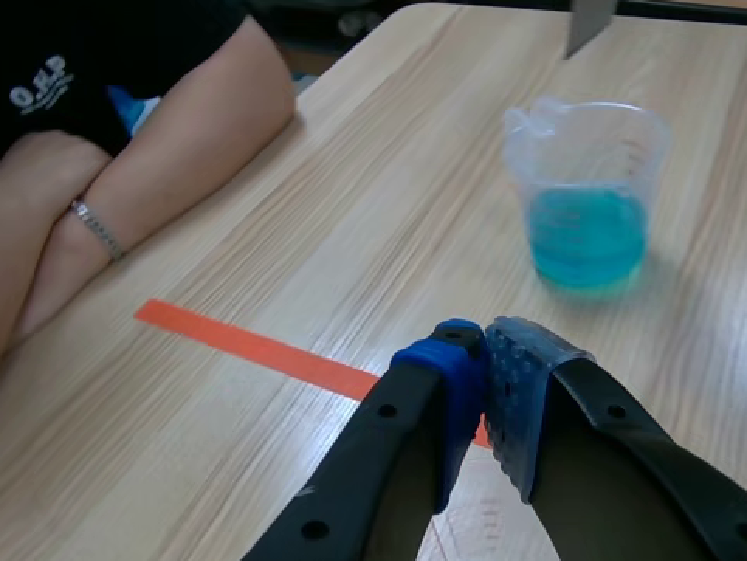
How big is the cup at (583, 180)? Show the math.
True span: about 11.9 cm
Endpoints: (576, 287), (589, 102)
Span in the image = sqrt((589 - 576)^2 + (287 - 102)^2) = 185 px
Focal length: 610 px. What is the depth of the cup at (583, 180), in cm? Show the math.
Depth = focal length * true span / span in the image = 610 * 11.9 / 185 = 39.2 cm
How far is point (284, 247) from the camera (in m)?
0.47
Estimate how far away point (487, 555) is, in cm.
29.0
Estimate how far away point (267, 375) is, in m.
0.38
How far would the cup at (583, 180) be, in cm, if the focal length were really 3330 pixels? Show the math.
Depth = focal length * true span / span in the image = 3330 * 11.9 / 185 = 214.2 cm
